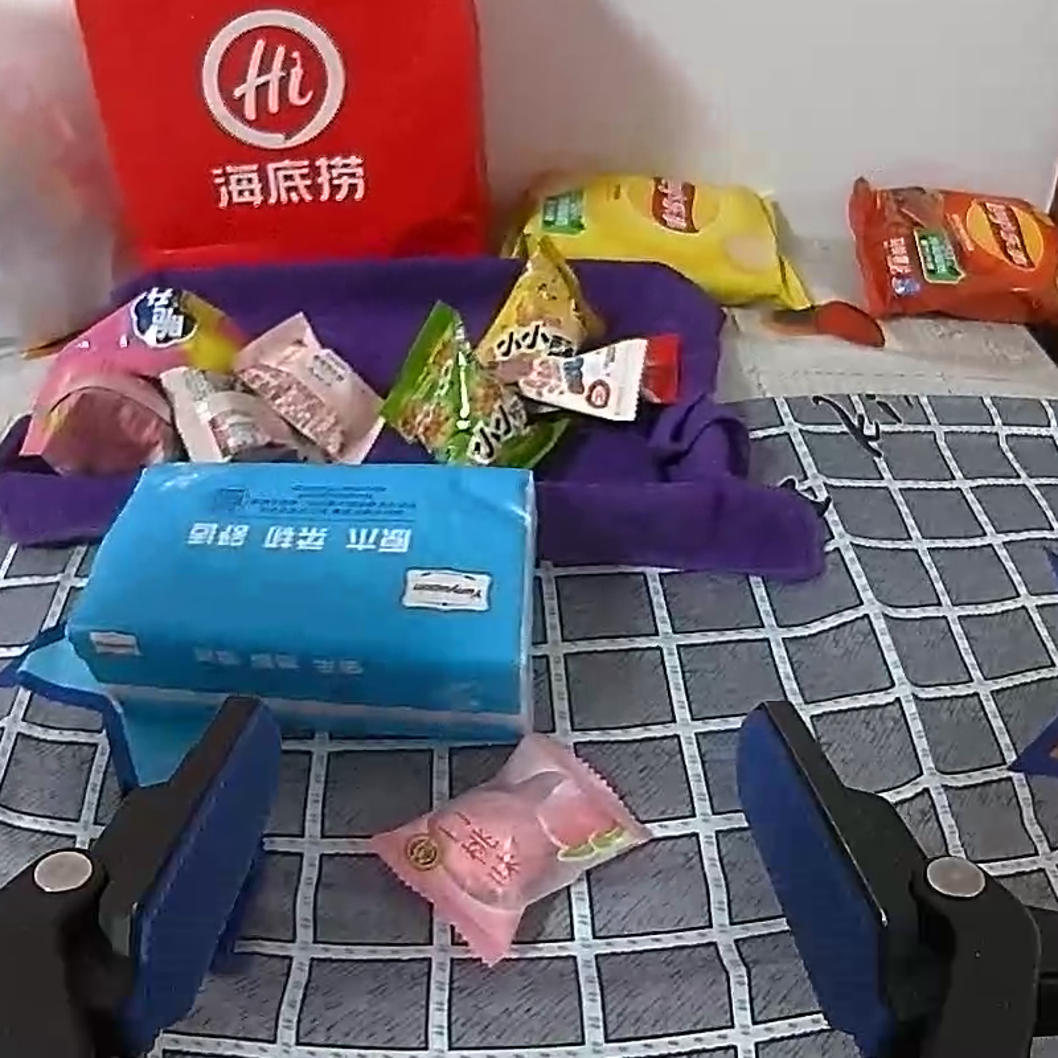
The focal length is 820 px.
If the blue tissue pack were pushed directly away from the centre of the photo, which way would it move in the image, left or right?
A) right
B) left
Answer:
B
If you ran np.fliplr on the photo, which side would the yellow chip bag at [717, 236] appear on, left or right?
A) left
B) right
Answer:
A
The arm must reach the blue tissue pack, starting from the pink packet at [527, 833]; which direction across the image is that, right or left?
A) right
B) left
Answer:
B
